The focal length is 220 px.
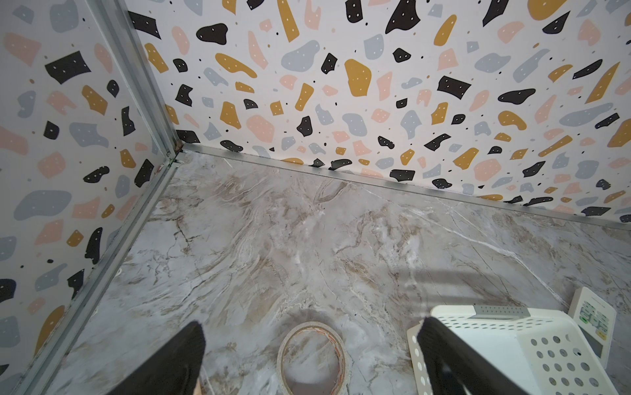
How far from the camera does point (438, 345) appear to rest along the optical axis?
8.2 cm

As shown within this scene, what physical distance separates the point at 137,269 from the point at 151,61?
0.320 m

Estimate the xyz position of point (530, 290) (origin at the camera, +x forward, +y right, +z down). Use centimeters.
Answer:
(40.5, 40.3, 14.3)

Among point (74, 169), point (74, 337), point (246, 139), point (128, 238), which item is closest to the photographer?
point (74, 337)

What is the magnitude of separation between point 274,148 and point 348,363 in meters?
0.398

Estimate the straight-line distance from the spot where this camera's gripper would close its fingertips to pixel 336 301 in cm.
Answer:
27.0

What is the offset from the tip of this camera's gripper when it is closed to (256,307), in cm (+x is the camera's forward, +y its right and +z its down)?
(23.2, -8.0, 8.7)

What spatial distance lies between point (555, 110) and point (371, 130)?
0.306 meters

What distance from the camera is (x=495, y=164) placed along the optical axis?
0.477 m

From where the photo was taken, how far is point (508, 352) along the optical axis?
13.28 inches

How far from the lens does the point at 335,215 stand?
43.3cm

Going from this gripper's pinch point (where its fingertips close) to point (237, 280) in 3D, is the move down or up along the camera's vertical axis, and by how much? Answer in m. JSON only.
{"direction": "down", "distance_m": 0.056}

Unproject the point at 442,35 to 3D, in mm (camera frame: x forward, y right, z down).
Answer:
(317, 188, -229)

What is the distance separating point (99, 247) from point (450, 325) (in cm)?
56.6

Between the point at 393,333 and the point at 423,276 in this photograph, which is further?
the point at 423,276

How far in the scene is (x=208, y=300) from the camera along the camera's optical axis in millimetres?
321

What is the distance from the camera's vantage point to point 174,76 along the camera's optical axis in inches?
15.32

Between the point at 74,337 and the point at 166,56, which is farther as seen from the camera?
the point at 166,56

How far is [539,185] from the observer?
1.659 feet

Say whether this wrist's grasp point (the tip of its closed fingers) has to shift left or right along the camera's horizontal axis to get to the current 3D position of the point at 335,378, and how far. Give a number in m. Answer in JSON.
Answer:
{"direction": "right", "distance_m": 0.033}

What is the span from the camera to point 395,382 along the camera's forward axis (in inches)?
11.78

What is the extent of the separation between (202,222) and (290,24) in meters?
0.321

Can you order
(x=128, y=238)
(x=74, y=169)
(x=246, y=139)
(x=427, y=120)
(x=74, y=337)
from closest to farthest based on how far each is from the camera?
(x=74, y=337), (x=74, y=169), (x=128, y=238), (x=427, y=120), (x=246, y=139)

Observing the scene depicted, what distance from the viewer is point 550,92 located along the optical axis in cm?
36.2

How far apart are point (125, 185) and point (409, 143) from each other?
55.3 cm

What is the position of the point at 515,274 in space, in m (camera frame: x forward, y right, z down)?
(0.419, 0.387, 0.119)

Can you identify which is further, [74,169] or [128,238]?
[128,238]
